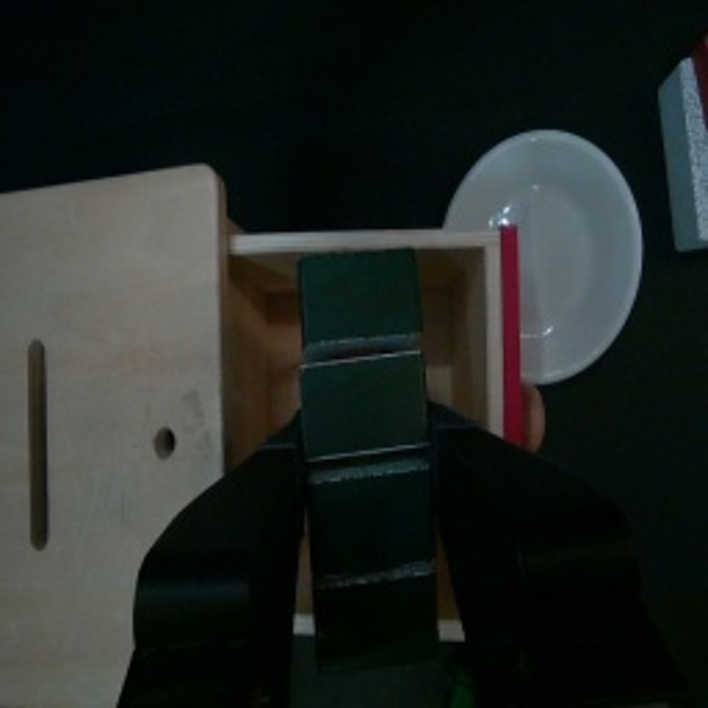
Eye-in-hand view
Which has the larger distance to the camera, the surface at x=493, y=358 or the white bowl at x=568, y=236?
The white bowl at x=568, y=236.
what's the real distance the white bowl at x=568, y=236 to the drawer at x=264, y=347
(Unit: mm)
176 mm.
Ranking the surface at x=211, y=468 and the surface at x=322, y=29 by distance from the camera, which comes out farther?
The surface at x=322, y=29.
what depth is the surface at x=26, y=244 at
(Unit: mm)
165 mm.
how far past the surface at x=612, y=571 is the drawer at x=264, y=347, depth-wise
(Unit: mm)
177 mm.
